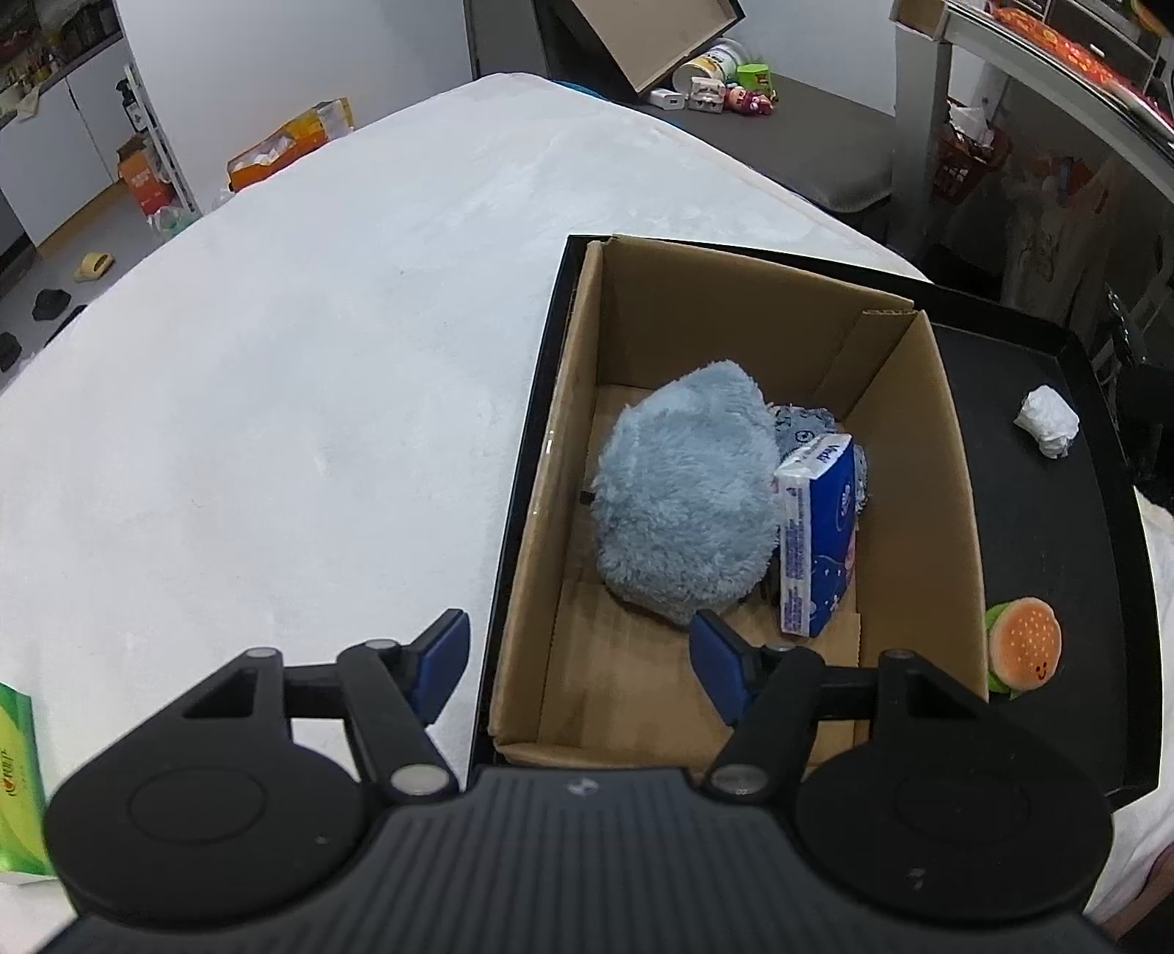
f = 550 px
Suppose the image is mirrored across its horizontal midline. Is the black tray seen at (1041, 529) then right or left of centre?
right

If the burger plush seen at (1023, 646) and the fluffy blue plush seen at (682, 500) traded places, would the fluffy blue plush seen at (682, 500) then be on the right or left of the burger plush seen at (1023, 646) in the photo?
right

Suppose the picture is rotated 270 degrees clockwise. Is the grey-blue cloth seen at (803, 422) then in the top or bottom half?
top

